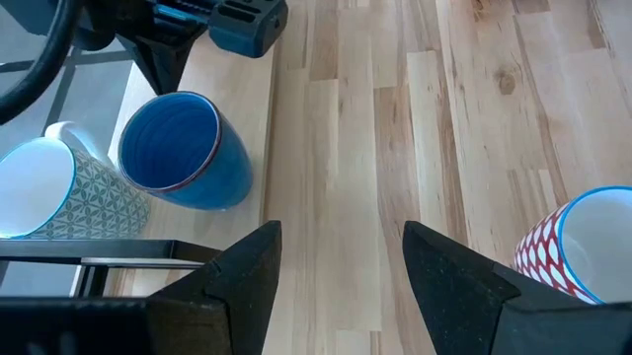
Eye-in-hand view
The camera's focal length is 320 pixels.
From the camera's view, to catch the red-and-white patterned mug seen at (x=574, y=250) before it topples sideways into the blue mug seen at (x=183, y=157), put the support on its left or right side?
Answer: Left.
Imagine arms parked at each side of the frame. Which arm, right or left, would need to stretch less to reach the blue mug seen at (x=183, y=157)?
Answer: Left.
Is a leftward move in the image the correct choice for getting from the red-and-white patterned mug seen at (x=574, y=250) to the grey-patterned mug seen at (x=69, y=200)?
Answer: Yes.
